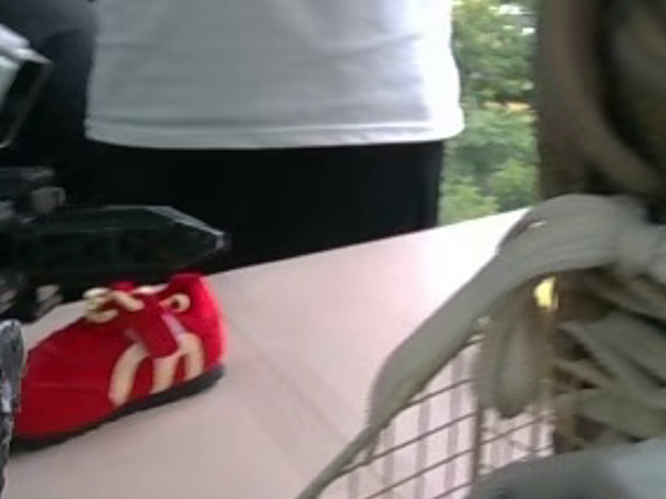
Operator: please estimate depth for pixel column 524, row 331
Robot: It's 21.6 cm away.
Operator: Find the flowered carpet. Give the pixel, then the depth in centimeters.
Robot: I can't see the flowered carpet here.
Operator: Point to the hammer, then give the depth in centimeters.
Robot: There isn't a hammer in this view.
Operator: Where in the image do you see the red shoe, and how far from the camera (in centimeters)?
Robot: column 118, row 352, 52.3 cm
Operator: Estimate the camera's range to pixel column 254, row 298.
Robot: About 70.8 cm from the camera.
